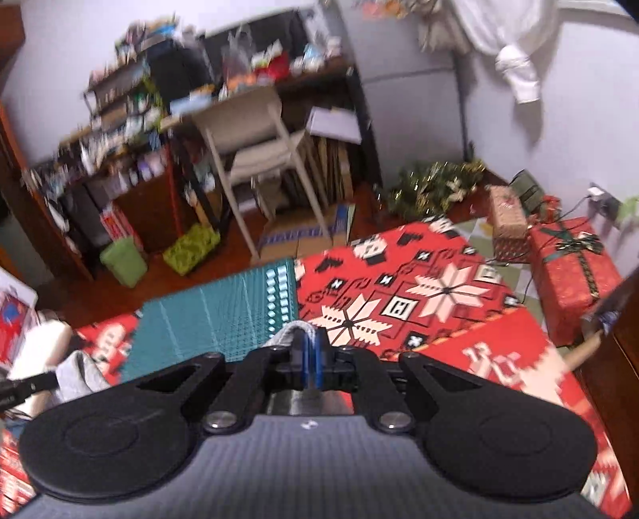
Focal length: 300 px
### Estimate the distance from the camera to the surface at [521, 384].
roughly 0.2 metres

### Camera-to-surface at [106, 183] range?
roughly 1.5 metres

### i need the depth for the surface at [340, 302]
roughly 0.4 metres

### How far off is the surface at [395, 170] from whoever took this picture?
roughly 1.5 metres

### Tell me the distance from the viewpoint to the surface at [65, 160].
roughly 1.5 metres

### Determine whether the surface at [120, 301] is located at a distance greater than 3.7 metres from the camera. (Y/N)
N

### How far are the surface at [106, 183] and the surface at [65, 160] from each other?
roughly 0.5 metres

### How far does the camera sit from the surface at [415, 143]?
roughly 1.4 metres

